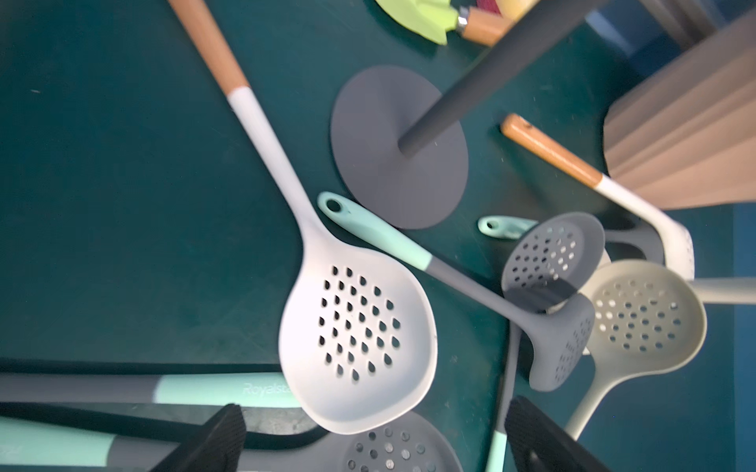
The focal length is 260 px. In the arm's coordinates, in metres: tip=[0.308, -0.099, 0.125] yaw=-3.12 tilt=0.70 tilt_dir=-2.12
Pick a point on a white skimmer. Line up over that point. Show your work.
White skimmer: pixel (355, 348)
Spot straight below the gripper: (313, 344)
Gap right in the image: about 0.027 m
Gap up in the image: about -0.003 m
Image right, in the arm's axes = (cos(yaw), sin(yaw)) = (cos(-3.12), sin(-3.12)) = (-1.000, -0.022)
Image up, in the arm's axes = (-sin(yaw), cos(yaw)) = (0.022, -1.000)
Move = gap right * image right + gap up * image up = 0.027 * (-1.000, -0.022) + (-0.003) * (0.022, -1.000) = (-0.027, 0.002) m
Goal = tip + move = (0.308, -0.099) + (-0.027, 0.002) = (0.281, -0.097) m
Length of the move = sqrt((-0.027)^2 + 0.002^2) = 0.027 m
Lined up already (within 0.02 m)? 0.027 >= 0.02, so no
